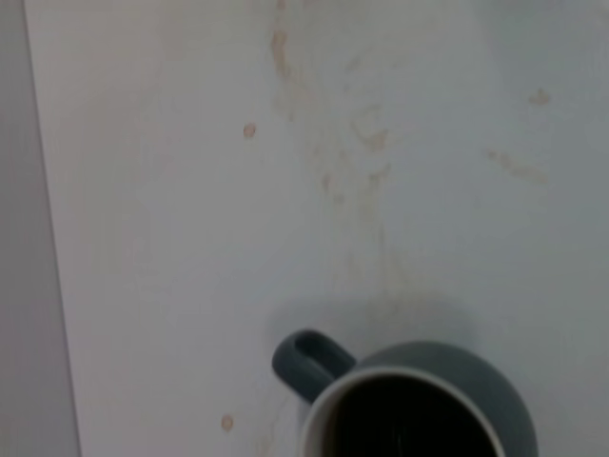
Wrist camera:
[request] The point at 53,101 is how far from the camera (centimetres)? No need to be exact. Leave out the unit.
[reply] 44
[request] Can you measure the point at 43,133 to the point at 126,307 (centimetres)? No need to be exact. Leave out the unit.
[reply] 15
[request] Report the depth value at the point at 359,104. I need it in centimetres. No need to be exact. Leave out the unit.
[reply] 34
[request] In three-dimensional space, how far apart are the point at 30,299 and the point at 74,345 (centimetres)? No need to be exact. Leave out the unit.
[reply] 4
[request] Say how far the point at 359,104 is from the point at 53,101. I need it in centimetres. No need to be exact. Leave out the unit.
[reply] 24
